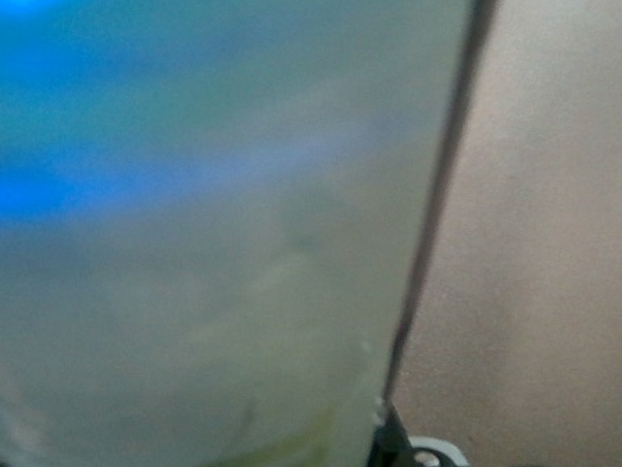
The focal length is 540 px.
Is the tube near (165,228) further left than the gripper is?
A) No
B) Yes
B)

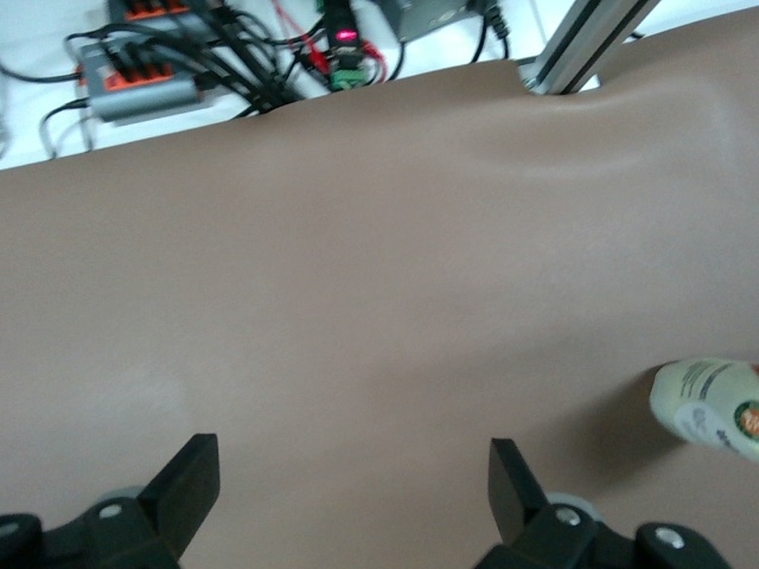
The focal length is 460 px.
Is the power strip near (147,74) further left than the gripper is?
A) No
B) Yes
B)

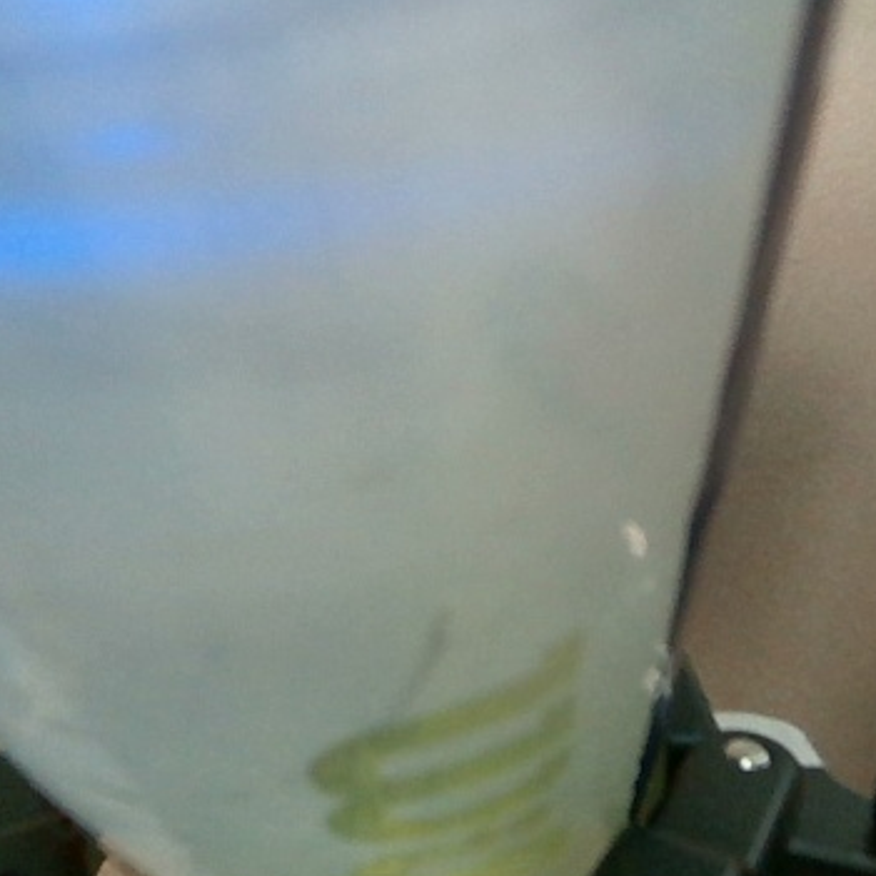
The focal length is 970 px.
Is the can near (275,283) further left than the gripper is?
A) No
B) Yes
B)

